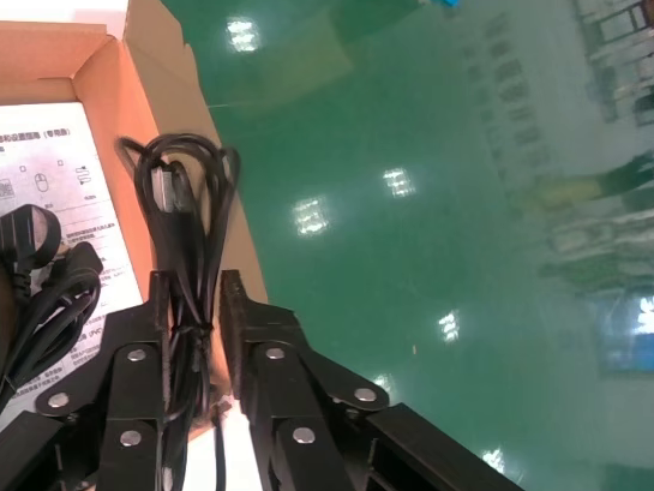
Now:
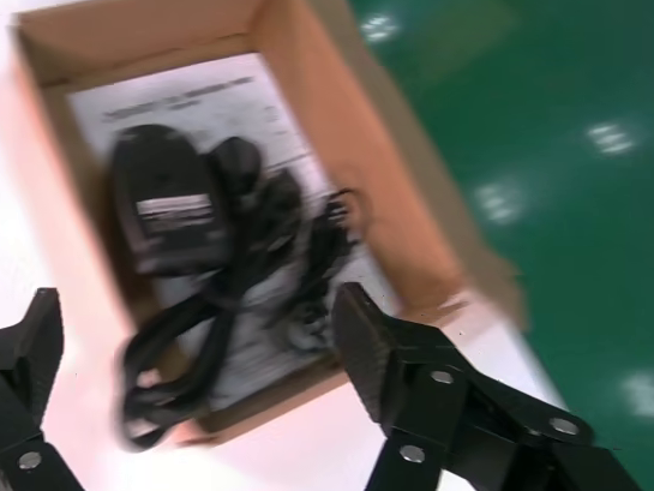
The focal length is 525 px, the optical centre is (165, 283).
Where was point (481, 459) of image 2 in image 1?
on the gripper
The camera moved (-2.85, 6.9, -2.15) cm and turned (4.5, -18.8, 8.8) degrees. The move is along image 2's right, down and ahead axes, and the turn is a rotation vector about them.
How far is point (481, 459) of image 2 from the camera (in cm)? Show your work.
Same point in image 1: it moves with the camera, so can't triangulate
Depth ≈ 10.6 cm
